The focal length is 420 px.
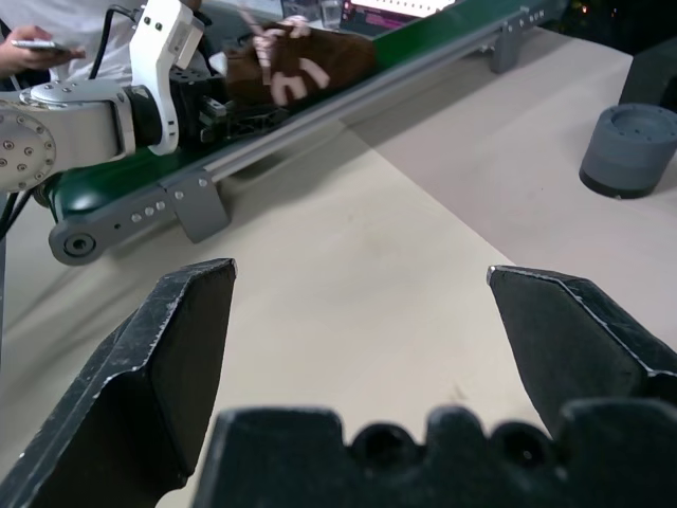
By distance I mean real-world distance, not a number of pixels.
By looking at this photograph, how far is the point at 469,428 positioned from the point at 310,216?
367 millimetres

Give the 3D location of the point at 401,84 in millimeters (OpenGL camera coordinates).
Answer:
(76, 188, -461)

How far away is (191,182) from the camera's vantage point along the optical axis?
36.1 cm

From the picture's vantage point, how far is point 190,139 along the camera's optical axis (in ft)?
1.221

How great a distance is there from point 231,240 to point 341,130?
0.209 meters

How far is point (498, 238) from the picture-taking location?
36.0 cm

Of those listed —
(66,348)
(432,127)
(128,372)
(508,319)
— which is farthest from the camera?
(432,127)

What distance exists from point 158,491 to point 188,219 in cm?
33.5

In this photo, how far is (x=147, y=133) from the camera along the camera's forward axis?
34.1cm

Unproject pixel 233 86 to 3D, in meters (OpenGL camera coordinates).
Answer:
(-0.088, 0.148, -0.367)

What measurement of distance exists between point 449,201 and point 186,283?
0.359 metres

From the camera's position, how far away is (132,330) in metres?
0.064

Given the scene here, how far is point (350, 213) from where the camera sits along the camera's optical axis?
16.02 inches

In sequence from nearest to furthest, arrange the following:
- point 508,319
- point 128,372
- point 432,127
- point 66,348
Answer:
point 128,372
point 508,319
point 66,348
point 432,127

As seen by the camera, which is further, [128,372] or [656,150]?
[656,150]

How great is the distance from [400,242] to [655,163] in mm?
224

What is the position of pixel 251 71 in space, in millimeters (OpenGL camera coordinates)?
(-73, 163, -371)

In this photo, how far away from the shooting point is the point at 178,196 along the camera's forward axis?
0.357 metres

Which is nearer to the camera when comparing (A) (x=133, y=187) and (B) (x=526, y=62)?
(A) (x=133, y=187)

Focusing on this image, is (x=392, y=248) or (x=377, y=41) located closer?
(x=392, y=248)

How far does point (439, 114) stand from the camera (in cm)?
51.2

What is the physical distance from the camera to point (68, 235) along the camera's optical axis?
1.027 ft

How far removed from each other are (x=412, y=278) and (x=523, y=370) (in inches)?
9.85
